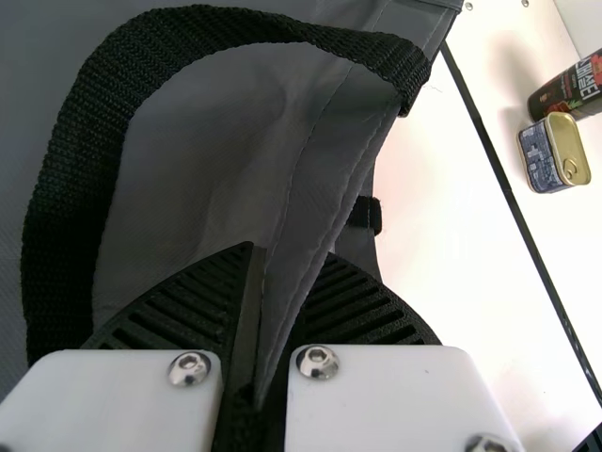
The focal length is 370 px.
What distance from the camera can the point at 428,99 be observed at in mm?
450

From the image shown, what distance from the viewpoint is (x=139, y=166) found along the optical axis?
0.207m

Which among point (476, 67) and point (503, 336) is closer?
point (503, 336)

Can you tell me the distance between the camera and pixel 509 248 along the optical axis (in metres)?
0.451

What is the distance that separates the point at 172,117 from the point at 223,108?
31mm

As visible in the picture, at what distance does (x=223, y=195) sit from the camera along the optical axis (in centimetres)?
22.1

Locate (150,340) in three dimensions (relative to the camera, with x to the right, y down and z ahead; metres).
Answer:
(-0.035, 0.028, 0.085)

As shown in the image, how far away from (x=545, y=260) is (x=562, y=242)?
0.049m

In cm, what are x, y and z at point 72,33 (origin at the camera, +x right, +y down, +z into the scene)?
(-14.1, -11.5, 22.4)

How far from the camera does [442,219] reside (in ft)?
1.371

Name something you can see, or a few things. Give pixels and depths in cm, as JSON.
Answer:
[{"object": "tin", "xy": [555, 155], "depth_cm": 46.8}]

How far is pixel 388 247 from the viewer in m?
0.381

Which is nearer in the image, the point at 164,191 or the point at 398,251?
the point at 164,191

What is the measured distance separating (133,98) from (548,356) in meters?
0.513

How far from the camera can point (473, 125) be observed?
47.3 cm

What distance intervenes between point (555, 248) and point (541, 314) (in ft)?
0.324

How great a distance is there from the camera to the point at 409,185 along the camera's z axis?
16.14 inches

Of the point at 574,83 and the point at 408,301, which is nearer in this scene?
the point at 408,301
